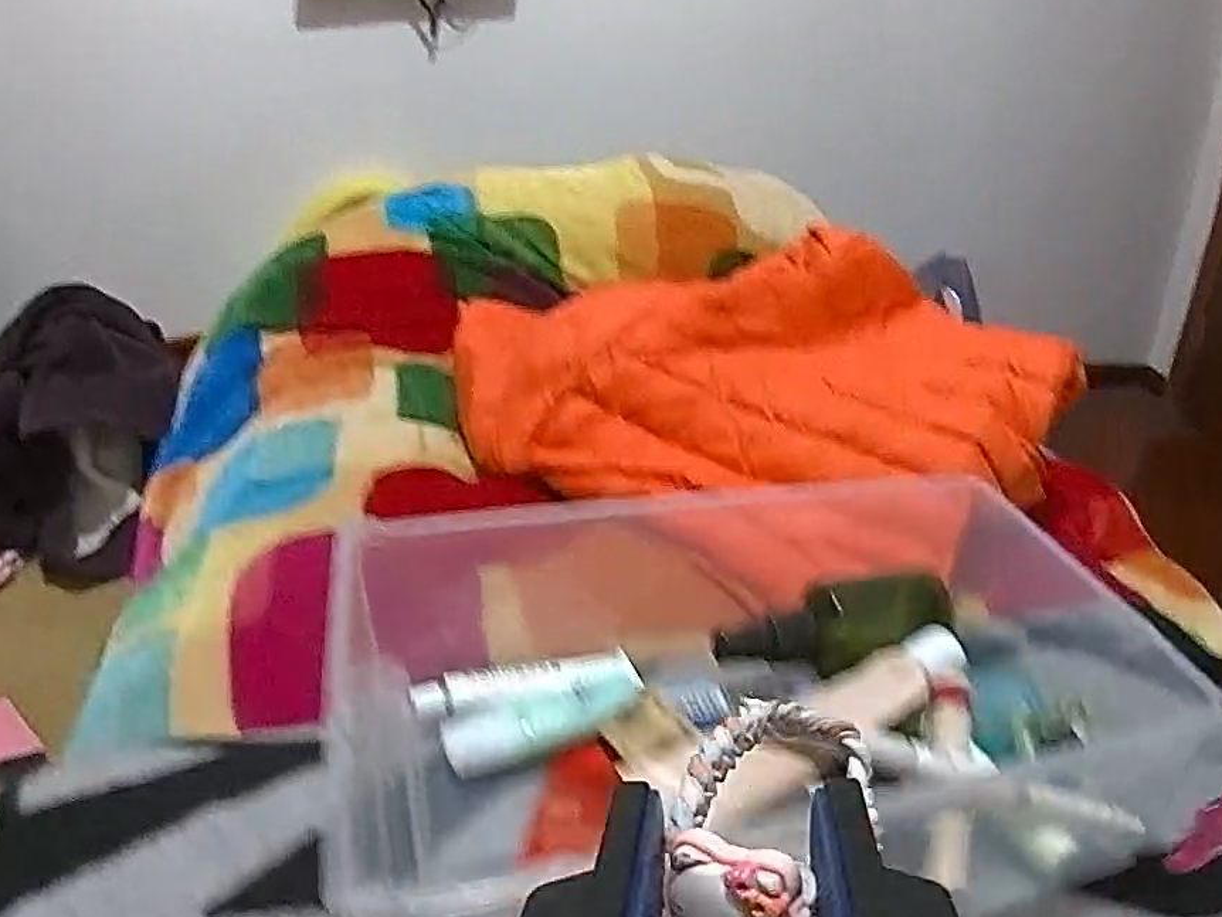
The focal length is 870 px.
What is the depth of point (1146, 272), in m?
2.23
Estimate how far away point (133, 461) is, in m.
0.75
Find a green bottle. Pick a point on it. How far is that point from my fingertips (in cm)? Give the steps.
Where the fingertips would meet: pixel (741, 817), depth: about 13.1 cm
Green bottle: pixel (864, 617), depth: about 33.3 cm
Forward = object depth - fingertip depth = 33.3 - 13.1 = 20.2 cm
Right of the fingertips: about 4.7 cm
Down from the fingertips: about -2.4 cm
Total distance = sqrt(forward^2 + right^2 + down^2) = sqrt(20.2^2 + 4.7^2 + (-2.4)^2) = 20.9 cm
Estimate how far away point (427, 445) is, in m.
0.65
